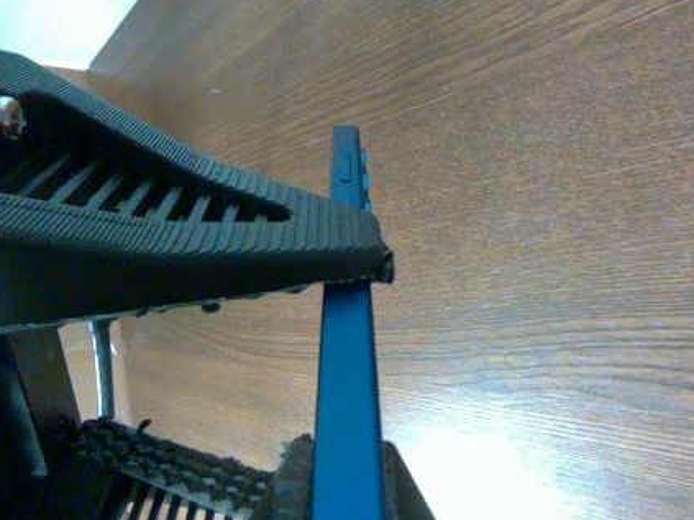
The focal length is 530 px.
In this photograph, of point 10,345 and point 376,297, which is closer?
point 10,345

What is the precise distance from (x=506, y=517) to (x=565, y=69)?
241 mm

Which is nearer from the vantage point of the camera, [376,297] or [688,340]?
[688,340]

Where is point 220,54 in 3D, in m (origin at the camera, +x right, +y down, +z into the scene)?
(-0.118, -0.191, 0.501)

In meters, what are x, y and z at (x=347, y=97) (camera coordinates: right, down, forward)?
(0.000, -0.113, 0.373)

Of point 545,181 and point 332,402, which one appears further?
point 545,181

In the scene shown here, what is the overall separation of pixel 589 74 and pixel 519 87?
0.037 m

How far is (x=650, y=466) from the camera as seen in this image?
0.770 ft

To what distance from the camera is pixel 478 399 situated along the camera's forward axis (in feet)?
1.002

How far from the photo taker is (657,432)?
23.2 cm

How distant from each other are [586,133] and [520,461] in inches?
6.87

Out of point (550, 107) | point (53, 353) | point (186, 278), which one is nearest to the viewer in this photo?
point (186, 278)

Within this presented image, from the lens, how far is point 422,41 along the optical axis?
31.7cm

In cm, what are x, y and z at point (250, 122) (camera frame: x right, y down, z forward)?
(-8.5, -12.1, 47.0)

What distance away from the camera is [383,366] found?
0.366 meters

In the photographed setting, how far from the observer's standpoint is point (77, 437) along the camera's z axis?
14.6 cm

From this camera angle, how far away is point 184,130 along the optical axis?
0.574 m

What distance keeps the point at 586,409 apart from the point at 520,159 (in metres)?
0.129

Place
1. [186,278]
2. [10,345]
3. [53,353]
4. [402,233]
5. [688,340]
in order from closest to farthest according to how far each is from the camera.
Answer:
[186,278], [10,345], [53,353], [688,340], [402,233]

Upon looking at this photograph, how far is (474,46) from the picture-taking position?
0.290 meters

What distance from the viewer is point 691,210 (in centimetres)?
21.6

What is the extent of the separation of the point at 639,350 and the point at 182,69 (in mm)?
508

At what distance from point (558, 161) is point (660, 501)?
163mm
